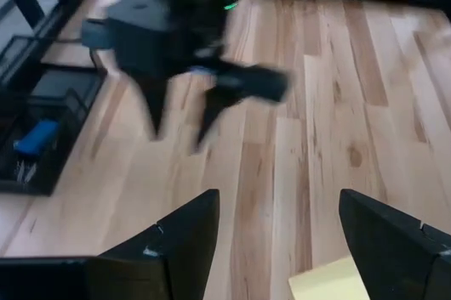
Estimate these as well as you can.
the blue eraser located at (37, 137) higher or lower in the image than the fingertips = Higher
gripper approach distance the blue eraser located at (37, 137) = 19.2 centimetres
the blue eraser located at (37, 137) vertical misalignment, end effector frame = Down: 2.9 centimetres
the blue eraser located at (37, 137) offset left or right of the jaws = Left: 25.6 centimetres
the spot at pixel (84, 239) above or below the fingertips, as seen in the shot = Below
